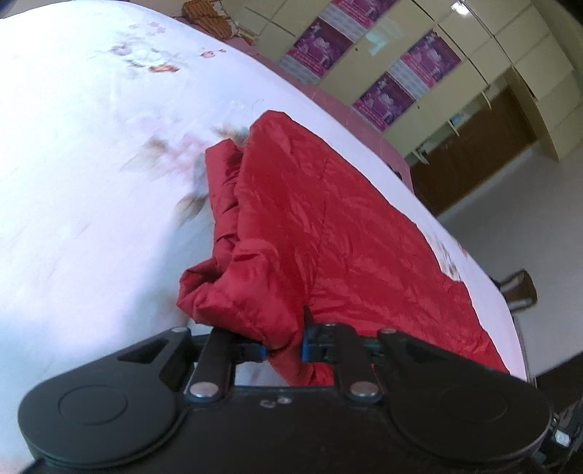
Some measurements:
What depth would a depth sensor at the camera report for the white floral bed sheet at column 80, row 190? 151 mm
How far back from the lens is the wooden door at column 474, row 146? 2438 mm
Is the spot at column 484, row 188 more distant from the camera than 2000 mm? yes
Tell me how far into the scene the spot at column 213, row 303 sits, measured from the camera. 97 mm
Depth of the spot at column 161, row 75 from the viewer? 280 mm
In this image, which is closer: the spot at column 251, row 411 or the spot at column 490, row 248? the spot at column 251, row 411
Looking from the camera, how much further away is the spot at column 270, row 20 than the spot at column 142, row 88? 1453 mm
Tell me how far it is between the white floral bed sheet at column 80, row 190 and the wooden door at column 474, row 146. 3466 mm
